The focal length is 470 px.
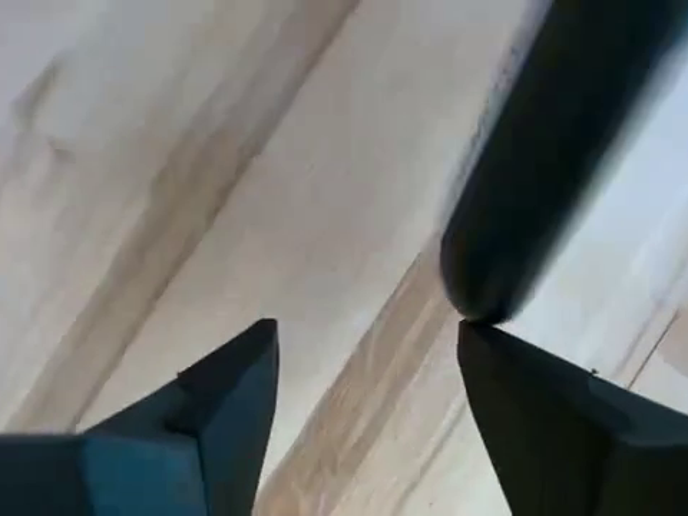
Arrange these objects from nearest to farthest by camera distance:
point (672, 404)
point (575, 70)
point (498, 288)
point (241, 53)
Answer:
point (575, 70) < point (498, 288) < point (241, 53) < point (672, 404)

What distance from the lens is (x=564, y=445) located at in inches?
2.72

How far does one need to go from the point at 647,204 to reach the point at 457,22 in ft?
0.401

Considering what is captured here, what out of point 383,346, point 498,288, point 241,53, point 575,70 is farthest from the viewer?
point 383,346

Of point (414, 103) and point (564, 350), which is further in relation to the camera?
point (564, 350)

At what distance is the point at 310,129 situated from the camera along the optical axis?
0.153 m

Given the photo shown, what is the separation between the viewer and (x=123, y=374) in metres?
0.148

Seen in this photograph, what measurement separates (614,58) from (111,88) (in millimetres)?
125

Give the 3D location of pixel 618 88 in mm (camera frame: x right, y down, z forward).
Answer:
(47, -29, 81)

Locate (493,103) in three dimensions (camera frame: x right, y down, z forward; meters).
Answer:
(0.056, -0.057, 0.174)

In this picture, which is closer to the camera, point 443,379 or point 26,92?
point 26,92

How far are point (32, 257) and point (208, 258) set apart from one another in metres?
0.050

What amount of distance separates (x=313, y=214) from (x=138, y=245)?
5.7 centimetres

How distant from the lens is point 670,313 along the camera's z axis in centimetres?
23.0

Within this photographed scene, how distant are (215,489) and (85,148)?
0.110 m

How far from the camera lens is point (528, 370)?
0.258 ft

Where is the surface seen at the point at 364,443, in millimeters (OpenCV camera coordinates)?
(8, 74, 184)

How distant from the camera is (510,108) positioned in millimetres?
92

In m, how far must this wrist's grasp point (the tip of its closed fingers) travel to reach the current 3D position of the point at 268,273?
0.060

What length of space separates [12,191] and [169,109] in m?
0.050

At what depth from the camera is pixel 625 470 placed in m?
0.057

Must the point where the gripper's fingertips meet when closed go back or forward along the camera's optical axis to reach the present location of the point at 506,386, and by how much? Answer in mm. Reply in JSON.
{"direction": "back", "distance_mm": 25}

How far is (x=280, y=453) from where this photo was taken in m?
0.173

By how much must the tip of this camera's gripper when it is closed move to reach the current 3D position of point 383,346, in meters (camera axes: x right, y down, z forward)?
(0.008, 0.014, 0.069)

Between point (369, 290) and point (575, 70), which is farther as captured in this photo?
point (369, 290)

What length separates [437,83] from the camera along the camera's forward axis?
6.49 inches

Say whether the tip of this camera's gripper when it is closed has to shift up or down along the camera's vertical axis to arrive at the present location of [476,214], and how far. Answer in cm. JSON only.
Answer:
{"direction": "up", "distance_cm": 2.9}
